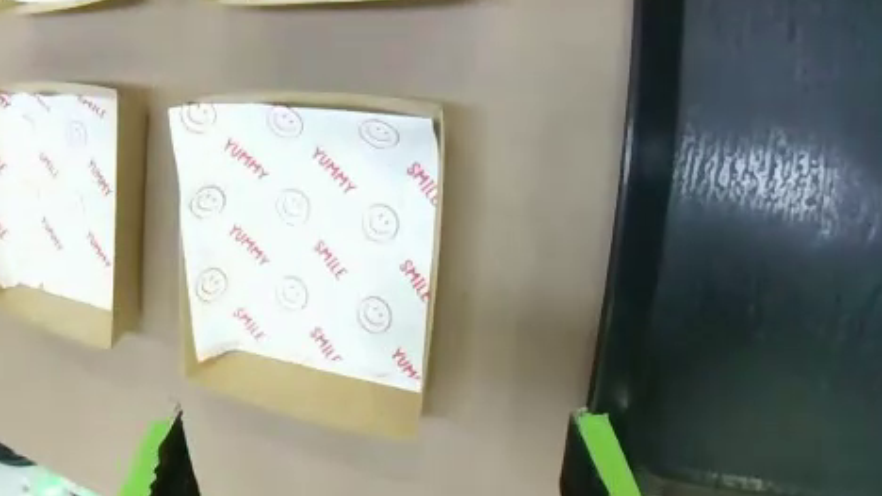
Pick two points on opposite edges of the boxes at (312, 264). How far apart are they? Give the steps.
Actual size ≈ 12.6 cm
Edges: (181, 264), (438, 264)
Apparent size = 438 - 181 = 257 px
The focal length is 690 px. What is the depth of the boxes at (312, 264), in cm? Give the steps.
Depth = focal length · actual size / apparent size = 690 · 12.6 / 257 = 33.8 cm
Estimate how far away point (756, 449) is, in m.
0.25
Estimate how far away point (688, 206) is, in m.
0.25
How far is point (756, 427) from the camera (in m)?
0.25
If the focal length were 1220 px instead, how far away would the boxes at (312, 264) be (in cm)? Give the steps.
Depth = focal length · actual size / apparent size = 1220 · 12.6 / 257 = 59.8 cm
